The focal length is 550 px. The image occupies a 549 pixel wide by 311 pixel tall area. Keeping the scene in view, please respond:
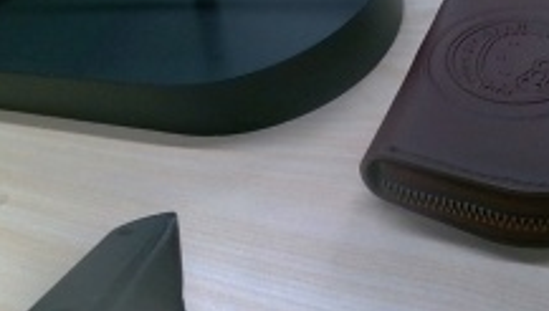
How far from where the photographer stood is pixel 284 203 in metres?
0.21

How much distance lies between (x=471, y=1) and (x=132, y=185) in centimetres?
15.7

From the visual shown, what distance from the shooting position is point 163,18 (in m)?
0.32

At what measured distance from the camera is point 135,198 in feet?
0.76

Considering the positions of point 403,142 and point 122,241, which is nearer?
point 122,241

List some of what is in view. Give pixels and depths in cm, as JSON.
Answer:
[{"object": "brown leather zip pouch", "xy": [535, 99], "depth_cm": 17.1}, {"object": "black oval tray", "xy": [170, 99], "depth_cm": 23.6}]

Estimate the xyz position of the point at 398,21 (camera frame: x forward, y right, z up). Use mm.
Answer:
(255, 57, 61)

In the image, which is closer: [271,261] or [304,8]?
[271,261]

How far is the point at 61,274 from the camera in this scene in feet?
0.71

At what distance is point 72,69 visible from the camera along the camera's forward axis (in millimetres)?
316

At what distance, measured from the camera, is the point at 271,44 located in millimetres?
277

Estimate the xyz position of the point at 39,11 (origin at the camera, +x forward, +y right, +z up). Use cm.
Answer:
(37.3, -14.7, 9.0)

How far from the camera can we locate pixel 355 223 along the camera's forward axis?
192mm

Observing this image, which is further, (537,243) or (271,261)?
(271,261)

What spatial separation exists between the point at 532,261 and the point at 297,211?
3.30 inches

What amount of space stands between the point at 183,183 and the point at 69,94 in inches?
3.01

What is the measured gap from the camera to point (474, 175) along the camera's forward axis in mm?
158
